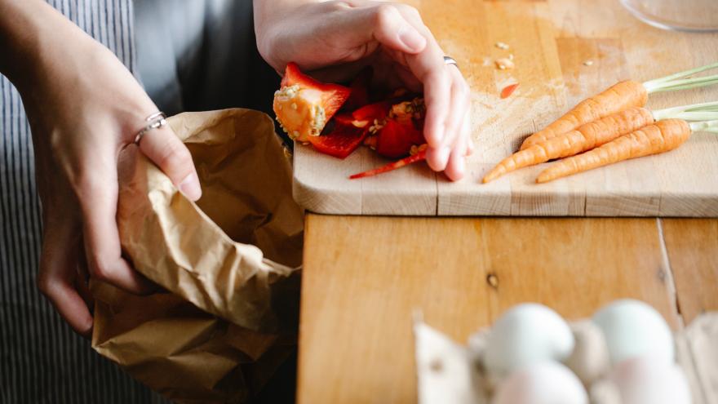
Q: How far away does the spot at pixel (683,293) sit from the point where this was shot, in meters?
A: 0.694 m
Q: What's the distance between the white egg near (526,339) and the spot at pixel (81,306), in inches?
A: 13.0 in
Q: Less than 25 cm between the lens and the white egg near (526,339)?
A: No
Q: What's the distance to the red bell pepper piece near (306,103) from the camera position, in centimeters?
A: 75.4 cm
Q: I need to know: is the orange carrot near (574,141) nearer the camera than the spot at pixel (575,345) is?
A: No
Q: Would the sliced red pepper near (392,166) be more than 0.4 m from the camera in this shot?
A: Yes
